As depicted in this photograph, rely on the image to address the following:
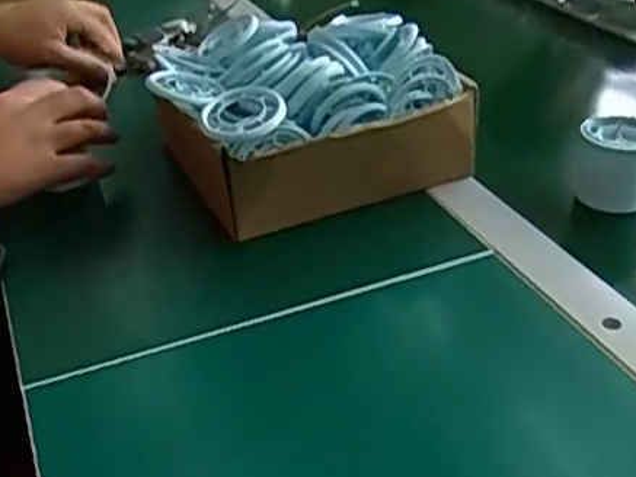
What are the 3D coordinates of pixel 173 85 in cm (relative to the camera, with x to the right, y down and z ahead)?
(-10.5, -11.2, 62.4)

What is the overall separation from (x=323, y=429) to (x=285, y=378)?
0.218ft

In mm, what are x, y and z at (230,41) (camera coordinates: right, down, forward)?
(-72, -162, 703)

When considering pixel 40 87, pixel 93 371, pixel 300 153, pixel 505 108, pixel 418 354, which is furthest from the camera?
pixel 505 108

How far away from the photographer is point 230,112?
0.60 m

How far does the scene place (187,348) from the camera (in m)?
0.50

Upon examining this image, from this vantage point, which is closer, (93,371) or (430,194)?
(93,371)

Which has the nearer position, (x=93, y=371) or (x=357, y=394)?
(x=93, y=371)

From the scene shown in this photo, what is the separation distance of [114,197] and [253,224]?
16.9 cm

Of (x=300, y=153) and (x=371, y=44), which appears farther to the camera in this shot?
(x=371, y=44)

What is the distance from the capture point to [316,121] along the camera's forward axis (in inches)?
23.69

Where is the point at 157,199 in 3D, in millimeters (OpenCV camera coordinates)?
(-133, -32, 712)

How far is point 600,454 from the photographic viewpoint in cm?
66.2

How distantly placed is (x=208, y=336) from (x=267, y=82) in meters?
0.21

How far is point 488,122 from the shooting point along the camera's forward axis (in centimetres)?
191.8

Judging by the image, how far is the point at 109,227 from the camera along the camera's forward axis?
67.8 cm

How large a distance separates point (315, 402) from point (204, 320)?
127 mm

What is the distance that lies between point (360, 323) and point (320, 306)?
4.6 cm

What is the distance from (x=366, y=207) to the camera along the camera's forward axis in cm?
61.9

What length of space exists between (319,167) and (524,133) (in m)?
1.44

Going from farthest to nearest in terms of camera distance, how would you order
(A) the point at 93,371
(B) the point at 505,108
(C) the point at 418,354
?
(B) the point at 505,108
(C) the point at 418,354
(A) the point at 93,371

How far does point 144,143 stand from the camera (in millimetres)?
708

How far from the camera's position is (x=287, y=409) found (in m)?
0.59
